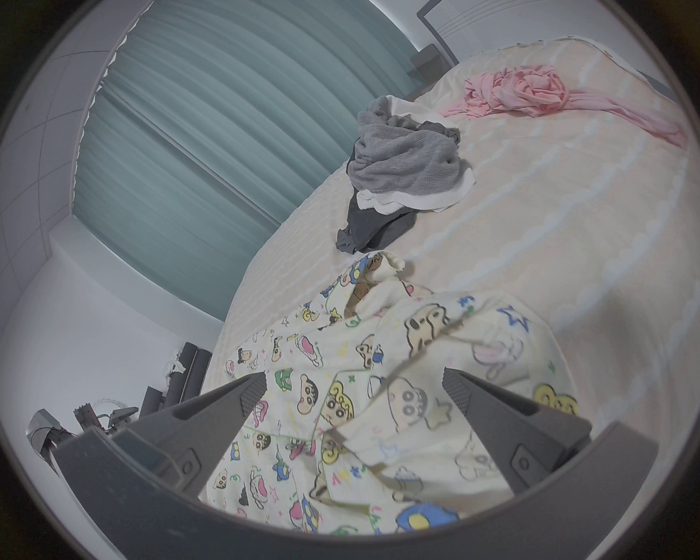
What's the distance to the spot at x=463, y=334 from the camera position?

Its depth is about 4.8 in.

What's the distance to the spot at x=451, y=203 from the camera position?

Its depth is about 9.1 in.

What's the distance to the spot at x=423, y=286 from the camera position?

Its depth is about 7.9 in.

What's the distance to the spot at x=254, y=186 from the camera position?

Its depth is about 49.6 in.

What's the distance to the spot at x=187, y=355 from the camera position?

Its depth is about 63.4 in.

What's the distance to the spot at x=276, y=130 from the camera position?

Its depth is about 40.6 in.

